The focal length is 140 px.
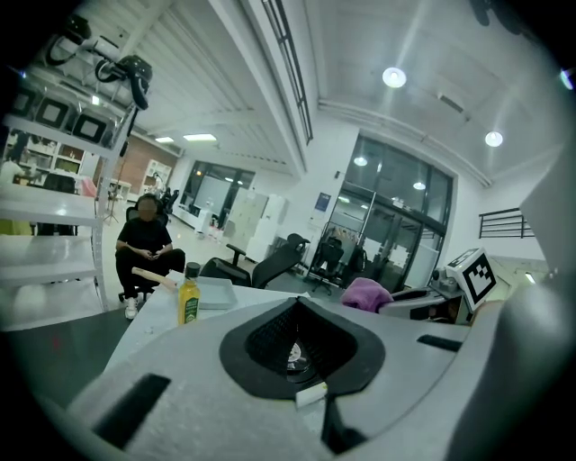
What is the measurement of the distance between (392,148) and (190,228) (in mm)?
7035

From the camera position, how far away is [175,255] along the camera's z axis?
1093 millimetres

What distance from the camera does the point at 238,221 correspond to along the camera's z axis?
10.819 ft

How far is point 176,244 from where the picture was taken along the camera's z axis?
2.52 meters

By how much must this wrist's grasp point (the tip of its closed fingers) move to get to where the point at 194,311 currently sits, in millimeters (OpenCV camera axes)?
(-259, 152, 162)

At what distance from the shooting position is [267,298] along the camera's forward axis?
1.935 ft

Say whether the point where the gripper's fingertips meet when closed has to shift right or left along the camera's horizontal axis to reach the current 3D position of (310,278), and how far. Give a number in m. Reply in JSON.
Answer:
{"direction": "right", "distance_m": 0.416}

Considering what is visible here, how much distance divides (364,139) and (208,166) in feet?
17.88

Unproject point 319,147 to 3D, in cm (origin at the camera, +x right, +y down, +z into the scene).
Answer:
(73.4, -236.0, 342.5)

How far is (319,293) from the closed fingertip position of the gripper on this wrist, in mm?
2850

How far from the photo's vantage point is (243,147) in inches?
125.88

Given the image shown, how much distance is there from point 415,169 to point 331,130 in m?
2.83

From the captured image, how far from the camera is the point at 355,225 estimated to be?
3324 millimetres

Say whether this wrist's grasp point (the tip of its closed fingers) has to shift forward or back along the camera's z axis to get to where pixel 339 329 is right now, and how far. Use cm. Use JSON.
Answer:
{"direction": "back", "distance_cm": 4.6}

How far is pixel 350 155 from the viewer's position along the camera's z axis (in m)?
3.28

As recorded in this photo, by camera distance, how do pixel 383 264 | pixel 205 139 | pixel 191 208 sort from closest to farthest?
pixel 205 139 < pixel 383 264 < pixel 191 208

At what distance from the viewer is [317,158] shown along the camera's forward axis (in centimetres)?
342.4

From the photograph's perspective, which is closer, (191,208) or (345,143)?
(345,143)

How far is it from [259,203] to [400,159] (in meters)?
4.34

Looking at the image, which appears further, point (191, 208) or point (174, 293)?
point (191, 208)

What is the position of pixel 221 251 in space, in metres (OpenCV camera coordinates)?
(-1.838, 0.519, 3.234)

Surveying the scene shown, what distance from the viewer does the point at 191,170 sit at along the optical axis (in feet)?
13.76

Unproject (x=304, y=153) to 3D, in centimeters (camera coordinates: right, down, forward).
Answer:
(23.8, -169.8, 272.3)

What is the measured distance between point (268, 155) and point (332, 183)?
6.048ft

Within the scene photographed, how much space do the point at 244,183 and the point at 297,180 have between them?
179.5 cm

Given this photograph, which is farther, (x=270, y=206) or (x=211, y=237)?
(x=211, y=237)

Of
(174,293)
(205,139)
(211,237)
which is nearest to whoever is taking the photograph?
(174,293)
